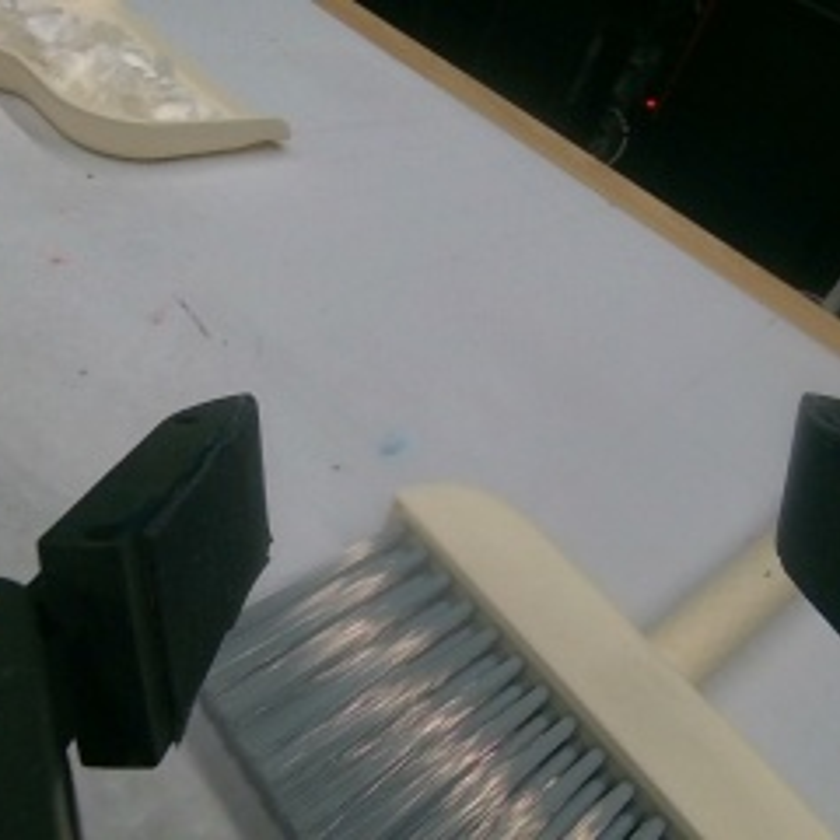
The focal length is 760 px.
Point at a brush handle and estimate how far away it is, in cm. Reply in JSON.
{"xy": [740, 596], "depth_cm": 25.5}
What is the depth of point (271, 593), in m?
0.204
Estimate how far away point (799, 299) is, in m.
0.501
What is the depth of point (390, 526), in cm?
21.4
